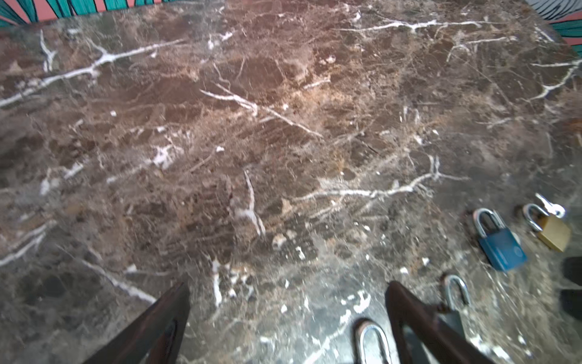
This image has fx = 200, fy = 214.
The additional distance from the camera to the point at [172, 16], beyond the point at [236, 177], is 2.8 in.
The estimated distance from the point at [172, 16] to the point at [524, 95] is 21.9 in.
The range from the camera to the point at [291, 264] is 8.3 in.
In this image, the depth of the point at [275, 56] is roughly 11.8 in.
